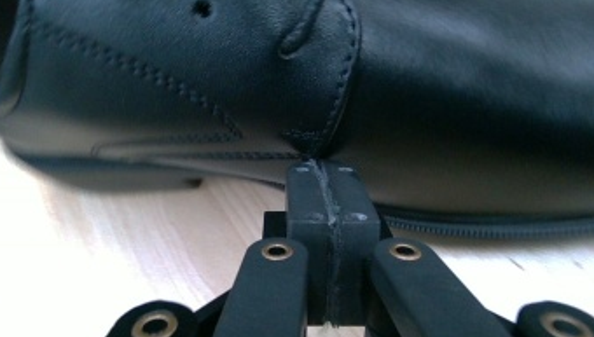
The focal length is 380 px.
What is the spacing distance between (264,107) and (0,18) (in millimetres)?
64

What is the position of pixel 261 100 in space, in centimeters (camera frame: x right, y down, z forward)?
(-1.0, -1.9, 10.6)

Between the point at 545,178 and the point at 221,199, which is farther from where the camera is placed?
the point at 221,199

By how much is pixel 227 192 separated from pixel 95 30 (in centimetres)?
9.1

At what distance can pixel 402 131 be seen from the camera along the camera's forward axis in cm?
9.5

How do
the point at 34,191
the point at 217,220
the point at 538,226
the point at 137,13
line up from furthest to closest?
the point at 34,191
the point at 217,220
the point at 538,226
the point at 137,13

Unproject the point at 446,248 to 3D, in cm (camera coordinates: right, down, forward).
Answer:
(4.6, 2.5, 11.9)

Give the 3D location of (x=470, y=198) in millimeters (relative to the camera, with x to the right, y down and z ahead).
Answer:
(49, 8, 109)

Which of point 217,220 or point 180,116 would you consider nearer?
point 180,116

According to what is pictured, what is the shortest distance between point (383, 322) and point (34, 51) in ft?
0.31

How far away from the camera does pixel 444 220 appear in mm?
122

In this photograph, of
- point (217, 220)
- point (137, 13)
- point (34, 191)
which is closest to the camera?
point (137, 13)

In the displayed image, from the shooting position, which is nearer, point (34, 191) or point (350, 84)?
point (350, 84)

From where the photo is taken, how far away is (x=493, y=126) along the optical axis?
0.303 ft

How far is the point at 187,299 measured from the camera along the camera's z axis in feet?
0.49

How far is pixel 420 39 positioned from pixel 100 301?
15.9 centimetres

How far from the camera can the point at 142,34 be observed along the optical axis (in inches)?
3.34

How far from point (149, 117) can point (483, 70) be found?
0.08 m

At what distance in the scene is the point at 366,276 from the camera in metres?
0.08

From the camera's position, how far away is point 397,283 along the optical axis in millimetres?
63

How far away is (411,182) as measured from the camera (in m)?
0.11

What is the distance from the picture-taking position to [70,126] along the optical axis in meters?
0.12
